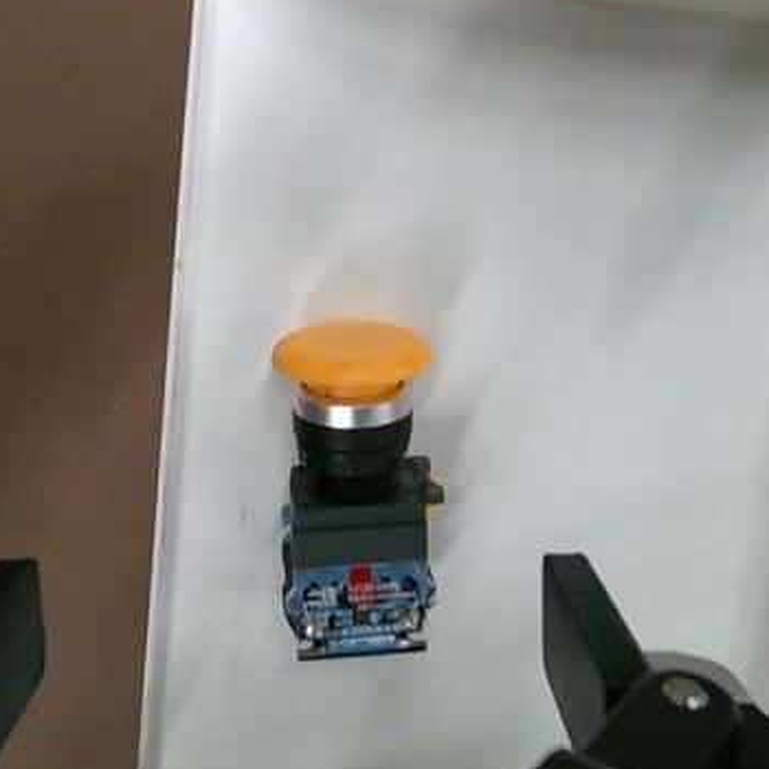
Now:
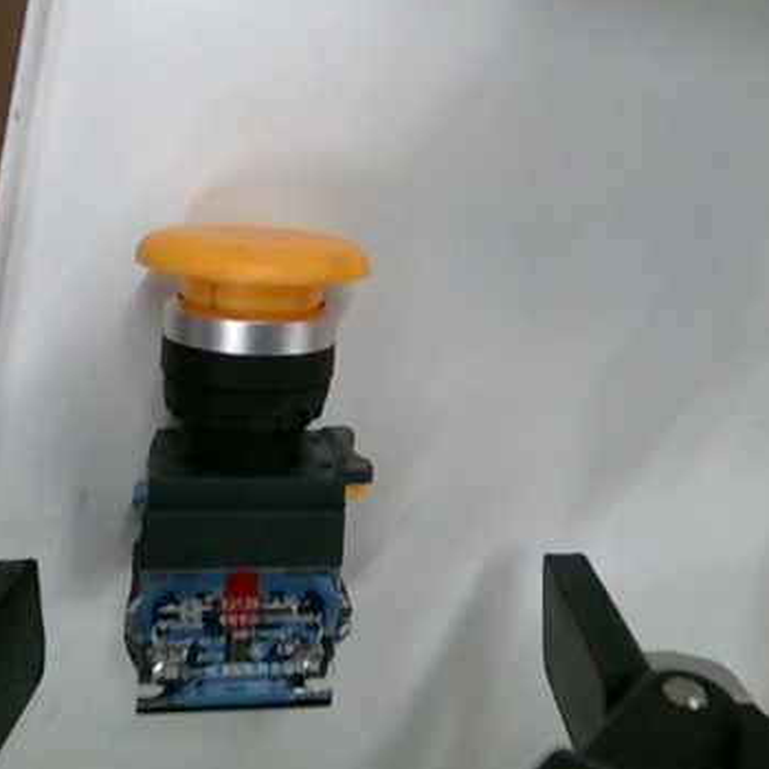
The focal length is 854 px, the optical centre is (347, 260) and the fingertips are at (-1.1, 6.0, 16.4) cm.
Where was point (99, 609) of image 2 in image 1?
[261, 591]
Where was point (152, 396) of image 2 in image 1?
[288, 445]
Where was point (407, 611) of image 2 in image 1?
[478, 578]
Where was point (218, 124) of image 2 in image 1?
[318, 251]
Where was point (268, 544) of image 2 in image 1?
[375, 549]
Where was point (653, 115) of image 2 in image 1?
[643, 208]
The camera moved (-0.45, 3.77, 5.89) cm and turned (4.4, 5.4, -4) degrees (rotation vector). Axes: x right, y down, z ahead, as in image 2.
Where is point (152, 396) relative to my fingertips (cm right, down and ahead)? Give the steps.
Same point in image 1: (288, 445)
Lens distortion: small
With the camera's turn undone = (288, 445) rotated by (-4.4, -5.4, 4) degrees = (189, 510)
Shift in y = 510 - 396 = 114 px
Pixels from centre = 510 - 260 = 250 px
Depth = (focal length * move down - pixels from centre * move ahead) / shift = (854 * 3.77 - 250 * 5.89) / 114 = (3219.58 - 1472.5) / 114 = 1747.08 / 114 = 15.3 cm
Right of the camera = (x - centre x) * depth / focal length = (152 - 347) * 15.3 / 854 = -3.5 cm
Down from the camera = (y - centre y) * depth / focal length = (396 - 260) * 15.3 / 854 = 2.4 cm
Offset = (right, down, depth) - fingertips = (-3.5, 2.4, 15.3) - (-1.1, 6.0, 16.4) = (-2.4, -3.6, -1.1) cm
Between the fingers? no
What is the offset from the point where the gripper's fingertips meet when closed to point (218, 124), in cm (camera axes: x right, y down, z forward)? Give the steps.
Same point in image 1: (318, 251)
Lens distortion: small
With the camera's turn undone = (318, 251) rotated by (-4.4, -5.4, 4) degrees = (235, 312)
Shift in y = 312 - 124 = 188 px
Pixels from centre = 312 - 260 = 52 px
Depth = (focal length * move down - pixels from centre * move ahead) / shift = (854 * 3.77 - 52 * 5.89) / 188 = (3219.58 - 306.28) / 188 = 2913.3 / 188 = 15.5 cm
Right of the camera = (x - centre x) * depth / focal length = (218 - 347) * 15.5 / 854 = -2.3 cm
Down from the camera = (y - centre y) * depth / focal length = (124 - 260) * 15.5 / 854 = -2.5 cm
Offset = (right, down, depth) - fingertips = (-2.3, -2.5, 15.5) - (-1.1, 6.0, 16.4) = (-1.2, -8.5, -0.9) cm
Between the fingers? no
